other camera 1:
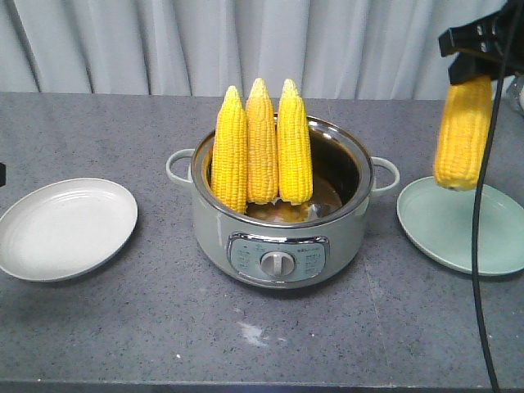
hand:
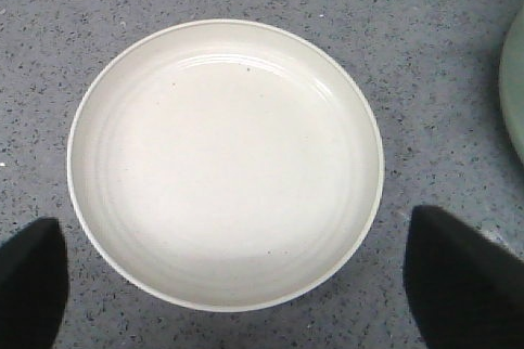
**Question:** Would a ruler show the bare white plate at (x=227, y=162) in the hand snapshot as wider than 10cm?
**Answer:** Yep.

